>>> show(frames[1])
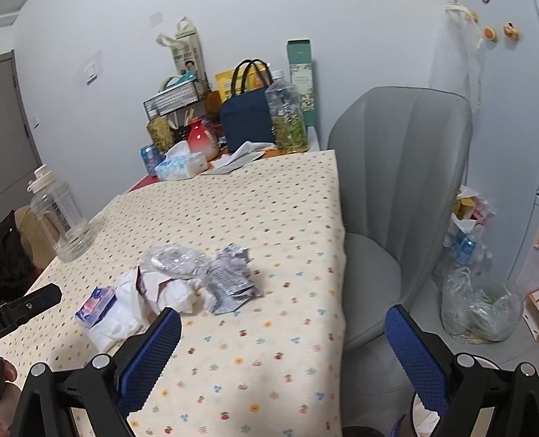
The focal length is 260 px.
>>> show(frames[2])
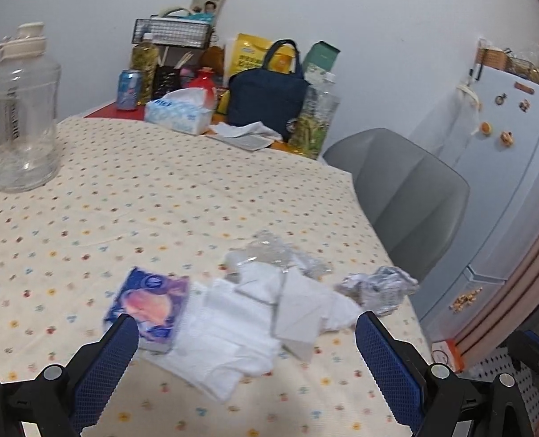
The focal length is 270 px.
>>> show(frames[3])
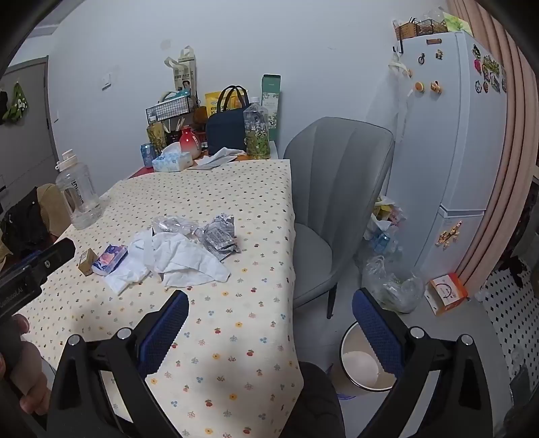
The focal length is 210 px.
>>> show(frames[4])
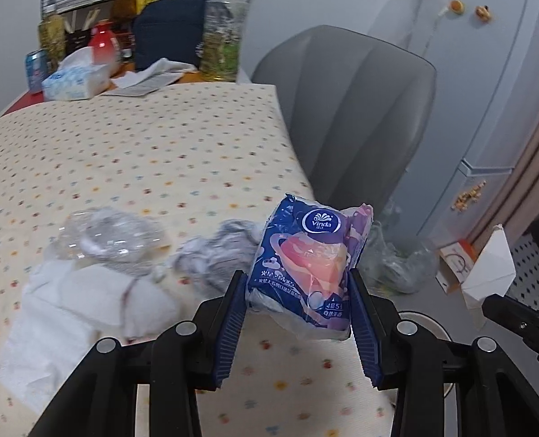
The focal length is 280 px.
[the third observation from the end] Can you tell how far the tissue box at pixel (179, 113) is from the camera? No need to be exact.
Estimated at 54 centimeters.

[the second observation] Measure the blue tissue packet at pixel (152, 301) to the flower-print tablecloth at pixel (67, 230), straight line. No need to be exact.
That's roughly 15 centimeters.

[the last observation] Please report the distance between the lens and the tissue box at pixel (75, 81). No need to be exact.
It's roughly 39 centimeters from the lens.

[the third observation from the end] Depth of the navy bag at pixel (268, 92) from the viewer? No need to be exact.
Its depth is about 67 centimeters.

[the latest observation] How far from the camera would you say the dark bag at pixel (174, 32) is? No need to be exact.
Approximately 50 centimeters.

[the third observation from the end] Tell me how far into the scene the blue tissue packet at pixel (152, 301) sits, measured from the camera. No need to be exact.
The blue tissue packet at pixel (152, 301) sits about 19 centimeters away.

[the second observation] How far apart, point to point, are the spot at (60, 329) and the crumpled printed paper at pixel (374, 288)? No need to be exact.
Looks like 29 centimeters.

